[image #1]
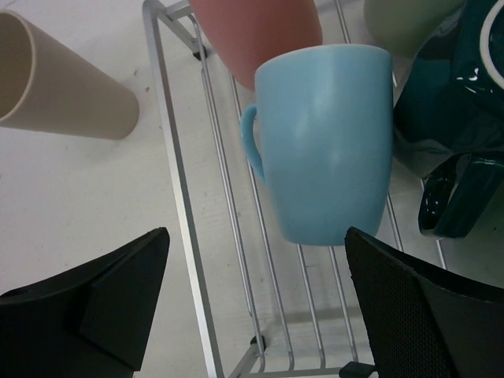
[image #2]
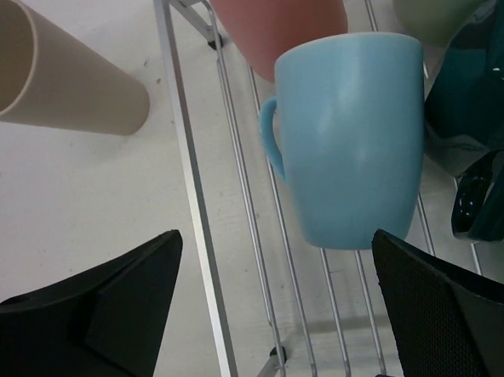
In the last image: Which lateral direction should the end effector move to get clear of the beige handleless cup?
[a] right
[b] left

[a]

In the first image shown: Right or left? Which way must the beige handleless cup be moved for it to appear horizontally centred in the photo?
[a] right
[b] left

[a]

